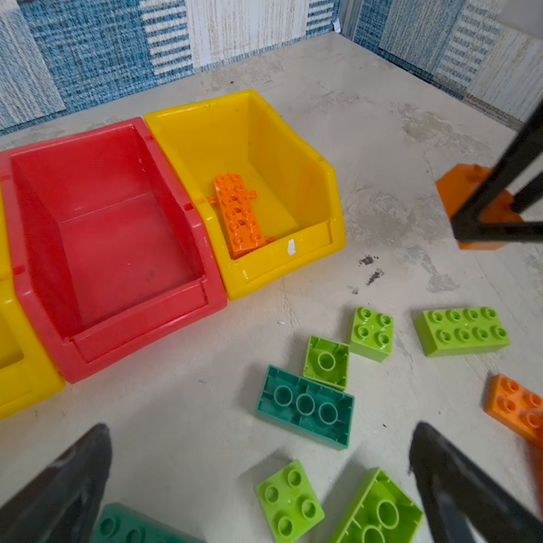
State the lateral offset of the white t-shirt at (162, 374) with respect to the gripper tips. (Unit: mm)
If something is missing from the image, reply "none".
none

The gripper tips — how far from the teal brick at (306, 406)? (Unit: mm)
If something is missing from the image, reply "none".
134 millimeters

